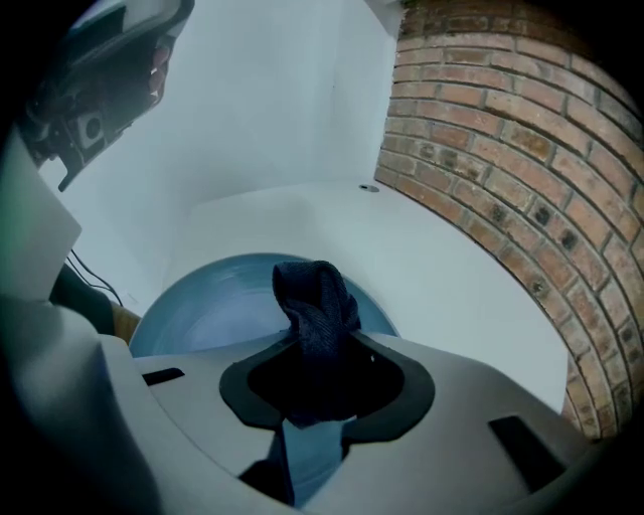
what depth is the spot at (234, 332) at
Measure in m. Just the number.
0.125
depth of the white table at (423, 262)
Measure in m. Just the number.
0.225
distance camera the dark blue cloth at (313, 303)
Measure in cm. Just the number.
10.9
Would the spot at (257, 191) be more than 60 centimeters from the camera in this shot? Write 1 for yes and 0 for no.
0
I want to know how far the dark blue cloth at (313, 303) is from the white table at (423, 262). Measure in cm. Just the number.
20.6
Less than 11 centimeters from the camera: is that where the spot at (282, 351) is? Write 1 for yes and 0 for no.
1
